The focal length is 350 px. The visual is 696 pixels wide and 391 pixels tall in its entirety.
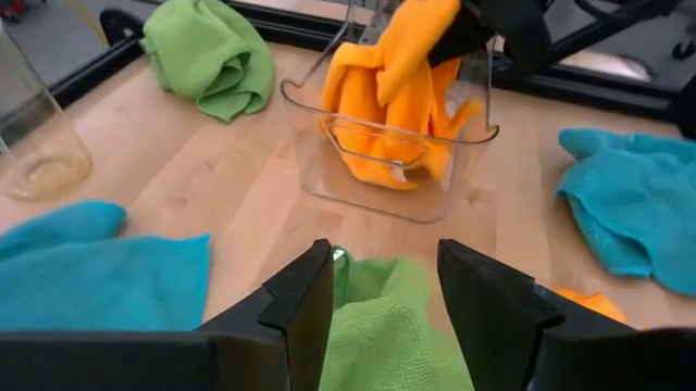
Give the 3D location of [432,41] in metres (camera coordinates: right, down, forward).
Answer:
(0.061, -0.119, 0.264)

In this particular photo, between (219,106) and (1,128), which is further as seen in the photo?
(219,106)

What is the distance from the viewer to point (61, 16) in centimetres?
247.6

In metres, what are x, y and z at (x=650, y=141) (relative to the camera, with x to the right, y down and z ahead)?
(0.324, -0.062, 0.377)

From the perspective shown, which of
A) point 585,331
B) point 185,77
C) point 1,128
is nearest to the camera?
point 585,331

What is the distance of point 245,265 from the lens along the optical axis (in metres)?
0.289

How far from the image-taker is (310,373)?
7.6cm

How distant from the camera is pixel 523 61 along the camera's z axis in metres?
0.262

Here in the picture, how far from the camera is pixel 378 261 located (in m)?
0.285

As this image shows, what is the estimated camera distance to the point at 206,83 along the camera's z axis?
15.88 inches

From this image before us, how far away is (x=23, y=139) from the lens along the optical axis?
289 mm

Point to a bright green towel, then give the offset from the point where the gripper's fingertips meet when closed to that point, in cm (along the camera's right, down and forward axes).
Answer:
[397,325], offset (1.3, 4.3, 6.3)

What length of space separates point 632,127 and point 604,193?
0.706 feet

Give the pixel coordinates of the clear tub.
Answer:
(374, 187)

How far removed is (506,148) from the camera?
0.413 metres

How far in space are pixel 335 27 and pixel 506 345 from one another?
0.569 m

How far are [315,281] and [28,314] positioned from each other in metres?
0.213

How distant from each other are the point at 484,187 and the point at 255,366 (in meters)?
0.357

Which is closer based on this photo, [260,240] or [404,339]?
[404,339]
